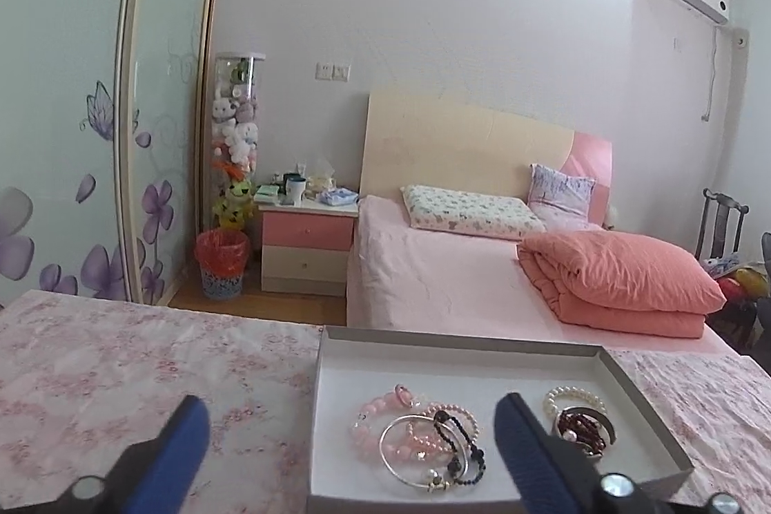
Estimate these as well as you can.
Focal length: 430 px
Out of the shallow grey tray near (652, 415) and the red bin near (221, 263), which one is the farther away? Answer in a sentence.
The red bin, it's more distant.

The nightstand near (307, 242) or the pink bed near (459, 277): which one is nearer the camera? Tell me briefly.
Looks like the pink bed.

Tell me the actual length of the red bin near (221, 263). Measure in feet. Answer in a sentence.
It's 1 foot long.

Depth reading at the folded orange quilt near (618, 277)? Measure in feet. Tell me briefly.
4 feet or so.

